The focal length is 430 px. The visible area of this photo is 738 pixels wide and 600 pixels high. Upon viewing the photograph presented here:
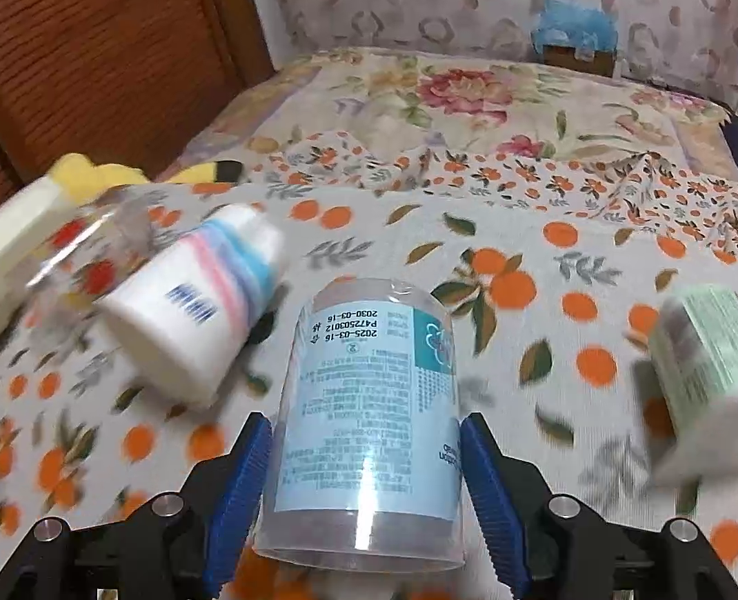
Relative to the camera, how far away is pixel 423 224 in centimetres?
24.8

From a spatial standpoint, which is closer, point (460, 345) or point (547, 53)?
point (460, 345)

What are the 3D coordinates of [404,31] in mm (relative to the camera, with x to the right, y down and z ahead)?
(168, -1271, 1715)

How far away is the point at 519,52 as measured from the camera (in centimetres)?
159.8

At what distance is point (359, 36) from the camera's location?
5.911ft

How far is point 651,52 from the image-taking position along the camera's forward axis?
1.295m

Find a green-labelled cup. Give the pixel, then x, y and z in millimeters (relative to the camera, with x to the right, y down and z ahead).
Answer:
(720,364), at (121, 21, 108)

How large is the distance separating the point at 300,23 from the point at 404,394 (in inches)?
89.44

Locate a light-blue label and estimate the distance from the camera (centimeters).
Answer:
(368, 405), 10.0 centimeters

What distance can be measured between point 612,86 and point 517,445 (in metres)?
1.211

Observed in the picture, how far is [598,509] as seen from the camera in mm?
132

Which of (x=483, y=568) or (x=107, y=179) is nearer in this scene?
(x=483, y=568)

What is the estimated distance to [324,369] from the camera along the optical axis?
110 millimetres

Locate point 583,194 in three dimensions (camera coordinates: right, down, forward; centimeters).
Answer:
(36.7, -18.4, 64.7)

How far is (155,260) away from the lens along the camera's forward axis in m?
0.173

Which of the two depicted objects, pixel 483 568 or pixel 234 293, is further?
pixel 234 293

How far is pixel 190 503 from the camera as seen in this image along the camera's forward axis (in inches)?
2.91

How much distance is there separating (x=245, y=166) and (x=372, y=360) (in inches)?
30.80

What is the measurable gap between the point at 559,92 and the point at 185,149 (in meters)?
0.920
